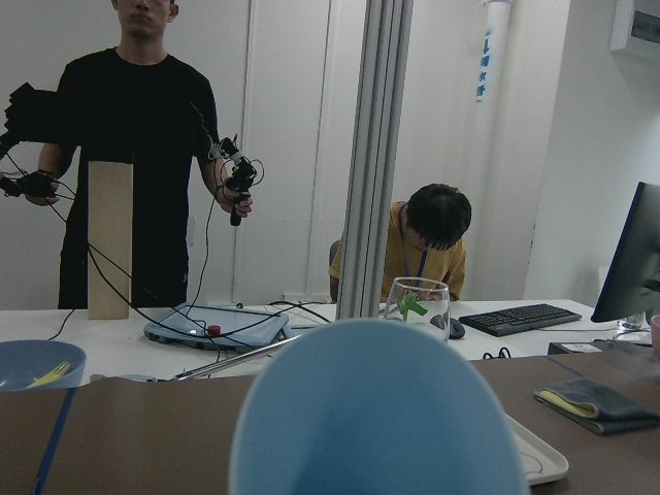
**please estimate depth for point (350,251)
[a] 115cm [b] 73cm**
b

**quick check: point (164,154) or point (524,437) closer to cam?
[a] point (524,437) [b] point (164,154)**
a

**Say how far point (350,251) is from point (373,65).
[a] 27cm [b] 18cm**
a

